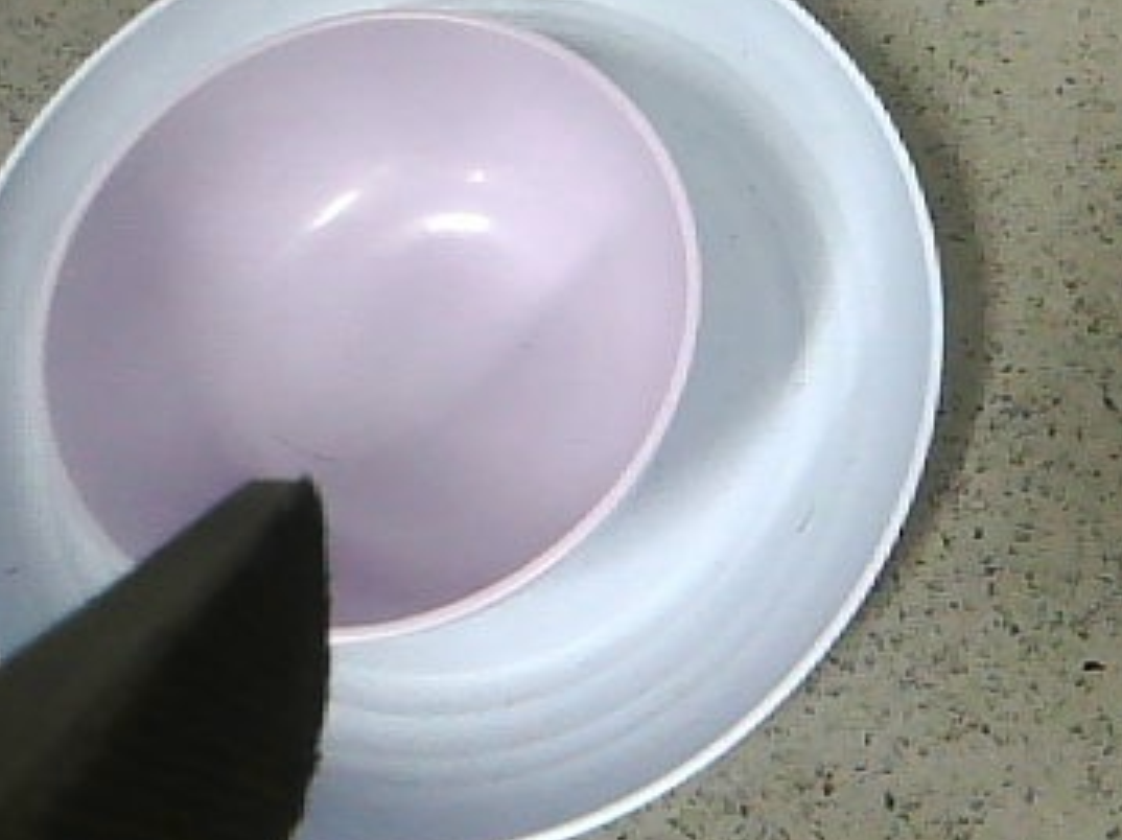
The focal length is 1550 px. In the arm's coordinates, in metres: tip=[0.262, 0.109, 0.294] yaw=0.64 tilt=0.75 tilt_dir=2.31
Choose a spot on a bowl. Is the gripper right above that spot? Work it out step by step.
Bowl: at (393, 267)
Where the gripper would land: (838, 736)
Gap right in the image ≈ -0.104 m
Gap up in the image ≈ 0.105 m
Image right, in the arm's axes = (cos(yaw), sin(yaw)) = (cos(0.64), sin(0.64)) = (0.802, 0.597)
Image up, in the arm's axes = (-sin(yaw), cos(yaw)) = (-0.597, 0.802)
Move = gap right × image right + gap up × image up = -0.104 × (0.802, 0.597) + 0.105 × (-0.597, 0.802) = (-0.146, 0.022) m
New position = tip + move = (0.262, 0.109) + (-0.146, 0.022) = (0.116, 0.131) m
Distance to move = √((-0.146)² + 0.022²) = 0.148 m
Lined up (within 0.02 m)? 0.148 ≥ 0.02, so no
